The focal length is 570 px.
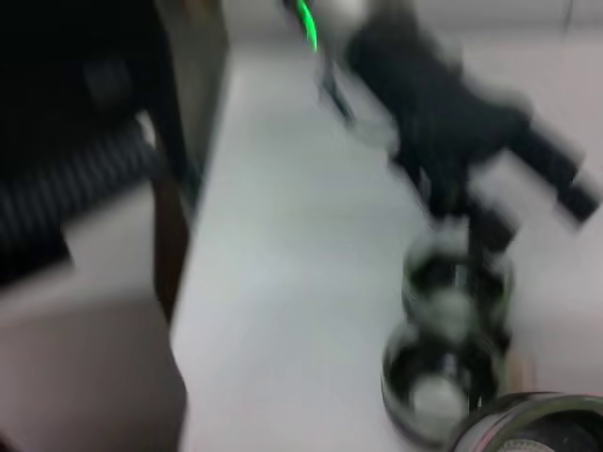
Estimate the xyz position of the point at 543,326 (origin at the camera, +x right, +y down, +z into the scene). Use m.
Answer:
(0.171, 0.071, 0.417)

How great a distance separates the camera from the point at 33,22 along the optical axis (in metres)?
0.631

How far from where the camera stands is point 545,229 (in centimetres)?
47.4

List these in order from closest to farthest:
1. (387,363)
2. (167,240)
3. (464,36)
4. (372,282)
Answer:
(387,363) < (372,282) < (464,36) < (167,240)

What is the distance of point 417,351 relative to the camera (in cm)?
39.2

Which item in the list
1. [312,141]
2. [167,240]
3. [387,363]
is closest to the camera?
[387,363]

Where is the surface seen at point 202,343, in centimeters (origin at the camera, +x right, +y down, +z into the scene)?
(-7.9, 8.7, 43.1)

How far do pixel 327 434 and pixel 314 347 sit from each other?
64 mm

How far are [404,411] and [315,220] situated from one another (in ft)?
0.645

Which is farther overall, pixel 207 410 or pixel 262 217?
pixel 262 217

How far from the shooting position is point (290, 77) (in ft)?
2.075

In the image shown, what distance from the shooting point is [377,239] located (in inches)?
18.92

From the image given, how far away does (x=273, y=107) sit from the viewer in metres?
0.602

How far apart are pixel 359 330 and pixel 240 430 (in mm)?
111

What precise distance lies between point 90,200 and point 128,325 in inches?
7.21

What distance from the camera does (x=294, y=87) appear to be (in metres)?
0.620

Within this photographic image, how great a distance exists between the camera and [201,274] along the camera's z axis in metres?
0.472

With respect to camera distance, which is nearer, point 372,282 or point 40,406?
point 372,282

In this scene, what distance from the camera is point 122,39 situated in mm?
685

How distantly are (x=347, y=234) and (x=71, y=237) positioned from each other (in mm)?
445

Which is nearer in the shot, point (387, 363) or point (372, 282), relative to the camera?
point (387, 363)

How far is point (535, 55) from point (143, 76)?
46.5cm

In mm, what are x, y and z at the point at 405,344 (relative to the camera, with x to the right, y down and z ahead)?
(66, 78, 384)
